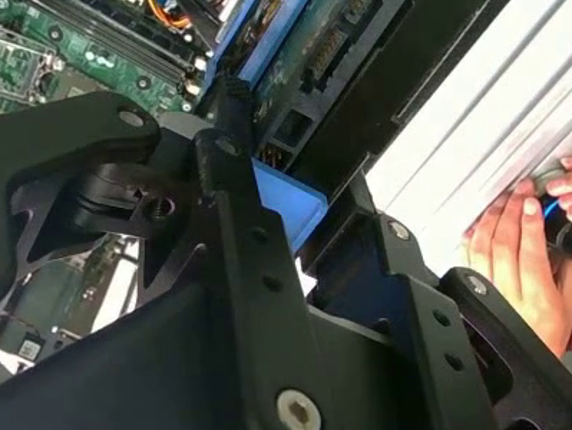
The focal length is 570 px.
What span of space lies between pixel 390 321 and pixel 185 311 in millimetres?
38

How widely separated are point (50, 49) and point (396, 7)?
0.371 m

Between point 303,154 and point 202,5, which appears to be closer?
point 303,154

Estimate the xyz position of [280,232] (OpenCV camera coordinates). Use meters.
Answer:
(-0.001, 0.003, 0.093)

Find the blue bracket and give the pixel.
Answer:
(290,204)

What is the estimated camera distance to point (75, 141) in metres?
0.091

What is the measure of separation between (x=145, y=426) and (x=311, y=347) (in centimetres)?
2.3

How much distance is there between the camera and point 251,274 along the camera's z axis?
0.265 ft

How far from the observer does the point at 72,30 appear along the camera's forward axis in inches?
16.06

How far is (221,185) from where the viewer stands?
0.102 metres

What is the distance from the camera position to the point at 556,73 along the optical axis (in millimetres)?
446

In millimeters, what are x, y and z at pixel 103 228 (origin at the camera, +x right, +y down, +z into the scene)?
(-34, 3, 105)

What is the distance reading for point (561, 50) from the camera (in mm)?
436

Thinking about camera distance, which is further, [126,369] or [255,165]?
[255,165]

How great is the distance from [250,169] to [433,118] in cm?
38.4

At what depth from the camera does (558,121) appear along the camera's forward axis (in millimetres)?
469

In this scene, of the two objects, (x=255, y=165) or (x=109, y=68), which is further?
(x=109, y=68)

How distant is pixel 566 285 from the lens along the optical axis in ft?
1.667
